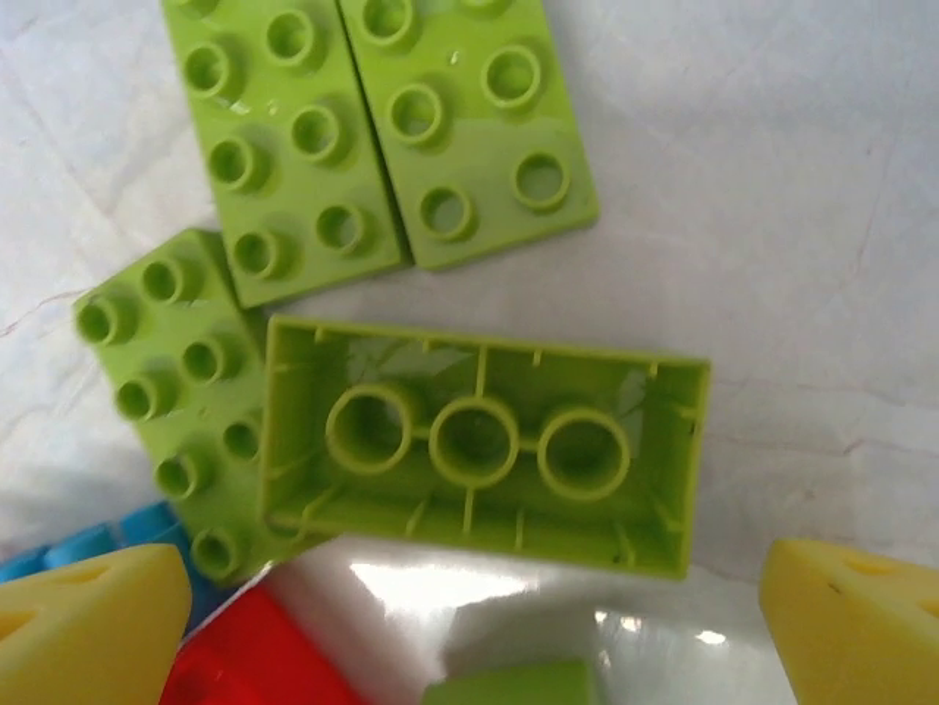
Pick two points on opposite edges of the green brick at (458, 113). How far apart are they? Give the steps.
Physical span ≈ 3.1 cm
Edge pixels: (380, 137), (564, 83)
Apparent span = √((564 - 380)² + (137 - 83)²) = 192 px
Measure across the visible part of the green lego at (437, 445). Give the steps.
Physical span ≈ 6.3 cm
Edge pixels: (264, 427), (696, 473)
Apparent span = √((696 - 264)² + (473 - 427)²) = 434 px
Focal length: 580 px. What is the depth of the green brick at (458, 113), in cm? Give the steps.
Distance = focal length · physical span / apparent span = 580 · 3.1 / 192 = 9.4 cm
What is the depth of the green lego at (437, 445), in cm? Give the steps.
Distance = focal length · physical span / apparent span = 580 · 6.3 / 434 = 8.4 cm
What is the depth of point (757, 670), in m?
0.103
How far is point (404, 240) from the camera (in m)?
0.101
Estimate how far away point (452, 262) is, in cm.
9.7
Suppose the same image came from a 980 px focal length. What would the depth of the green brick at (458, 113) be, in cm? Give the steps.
Distance = focal length · physical span / apparent span = 980 · 3.1 / 192 = 15.8 cm
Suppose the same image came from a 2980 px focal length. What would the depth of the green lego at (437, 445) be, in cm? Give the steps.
Distance = focal length · physical span / apparent span = 2980 · 6.3 / 434 = 43.3 cm
